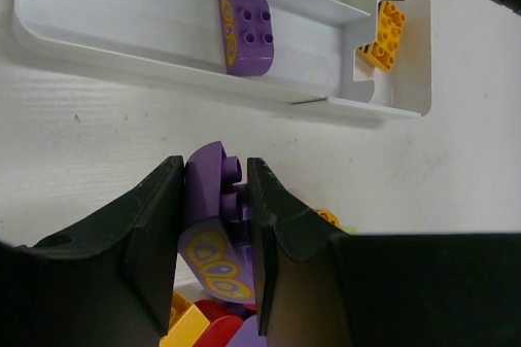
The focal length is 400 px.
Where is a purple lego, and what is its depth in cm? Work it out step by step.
Location: (245, 10)
Opposite edges: (223, 35), (271, 30)
Span in the image = √((271 − 223)² + (35 − 30)²) = 48 px
Real span ≈ 3.6 cm
Distance = focal length × real span ÷ span in the image = 400 × 3.6 ÷ 48 = 30.0 cm
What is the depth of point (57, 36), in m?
0.236
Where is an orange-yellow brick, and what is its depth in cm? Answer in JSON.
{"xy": [380, 54], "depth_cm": 36.0}
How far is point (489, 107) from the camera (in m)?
0.514
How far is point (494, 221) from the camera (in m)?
0.505
